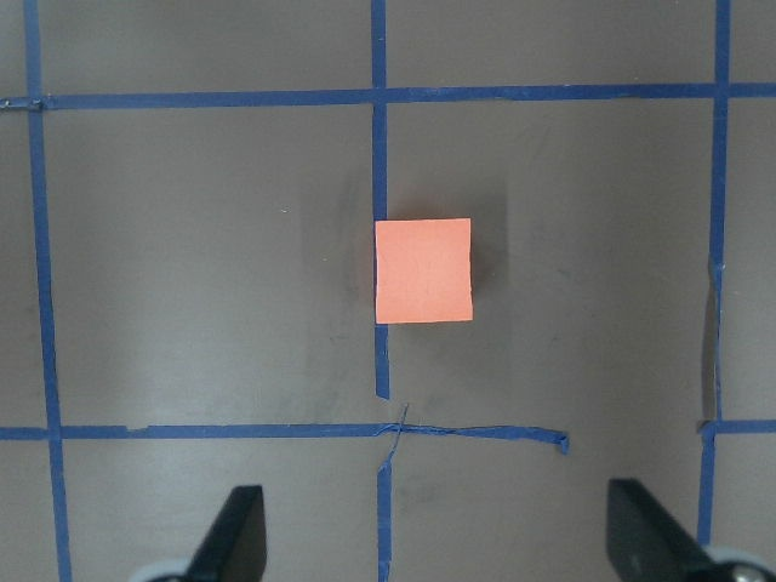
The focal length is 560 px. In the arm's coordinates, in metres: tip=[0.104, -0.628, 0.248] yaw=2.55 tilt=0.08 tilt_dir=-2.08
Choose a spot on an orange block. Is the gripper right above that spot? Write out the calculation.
Orange block: at (424, 255)
Where the gripper would land: (412, 362)
Error right in the picture ≈ 0.007 m
Error up in the picture ≈ 0.076 m
Picture right, in the arm's axes = (cos(yaw), sin(yaw)) = (cos(2.55), sin(2.55)) = (-0.830, 0.558)
Picture up, in the arm's axes = (-sin(yaw), cos(yaw)) = (-0.558, -0.830)
Move = error right × picture right + error up × picture up = 0.007 × (-0.830, 0.558) + 0.076 × (-0.558, -0.830) = (-0.048, -0.059) m
Goal = tip + move = (0.104, -0.628) + (-0.048, -0.059) = (0.056, -0.687) m
Length of the move = √((-0.048)² + (-0.059)²) = 0.076 m
Lined up (within 0.02 m)? 0.076 ≥ 0.02, so no
